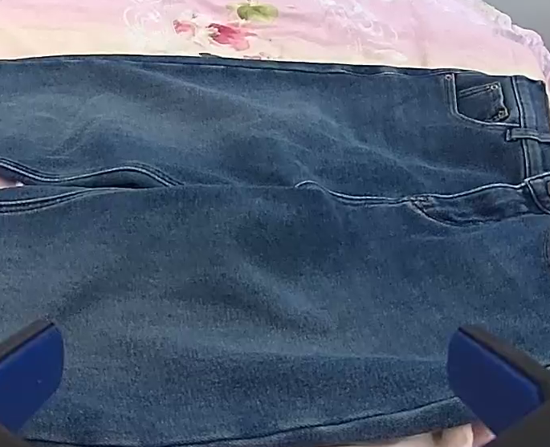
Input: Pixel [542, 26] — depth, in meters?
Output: 1.958
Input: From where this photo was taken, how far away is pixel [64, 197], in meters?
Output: 0.469
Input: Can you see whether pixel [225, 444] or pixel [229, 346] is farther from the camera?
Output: pixel [229, 346]
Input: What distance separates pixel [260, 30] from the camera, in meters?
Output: 0.741
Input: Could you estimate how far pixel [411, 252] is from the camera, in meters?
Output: 0.447
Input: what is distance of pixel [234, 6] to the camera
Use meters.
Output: 0.790
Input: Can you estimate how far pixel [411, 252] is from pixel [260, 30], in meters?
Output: 0.416
